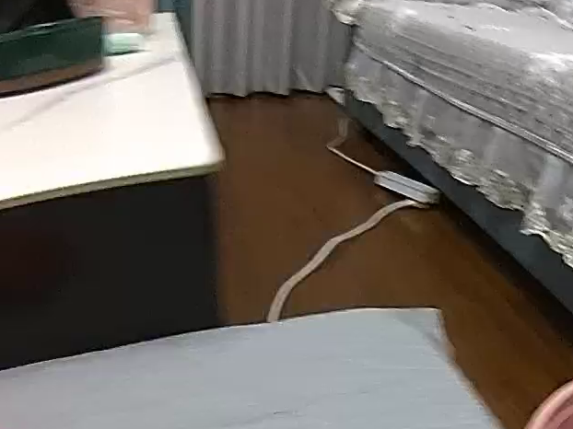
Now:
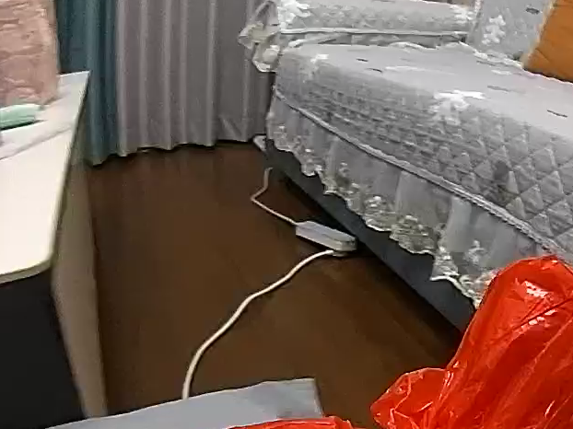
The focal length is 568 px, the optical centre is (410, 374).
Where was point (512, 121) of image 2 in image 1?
out of view
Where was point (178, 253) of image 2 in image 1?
[258, 195]
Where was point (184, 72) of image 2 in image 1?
[261, 21]
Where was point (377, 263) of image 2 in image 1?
[460, 216]
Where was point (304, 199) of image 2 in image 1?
[384, 150]
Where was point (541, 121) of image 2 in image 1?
out of view
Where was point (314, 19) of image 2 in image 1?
out of view
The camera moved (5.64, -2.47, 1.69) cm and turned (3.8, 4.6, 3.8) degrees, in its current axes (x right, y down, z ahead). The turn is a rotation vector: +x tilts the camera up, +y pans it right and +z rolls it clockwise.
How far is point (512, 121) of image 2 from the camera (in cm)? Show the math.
In image 1: out of view, so can't triangulate
Estimated depth ≈ 68.0 cm
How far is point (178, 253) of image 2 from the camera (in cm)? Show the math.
In image 1: (258, 195)
Lens distortion: too large to triangulate
Estimated depth ≈ 117.1 cm
